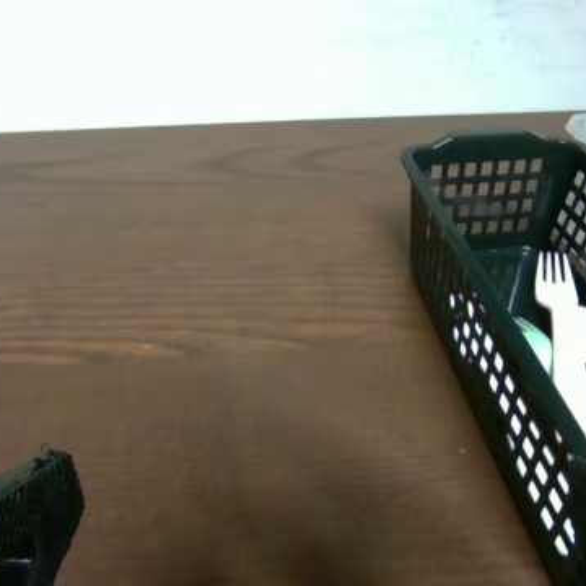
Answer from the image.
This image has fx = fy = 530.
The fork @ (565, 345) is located 10 inches from the end effector's fingertips.
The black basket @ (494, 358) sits 7 inches from the gripper's fingertips.
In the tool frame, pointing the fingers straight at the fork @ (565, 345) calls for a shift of 6 inches to the right and 4 inches down.
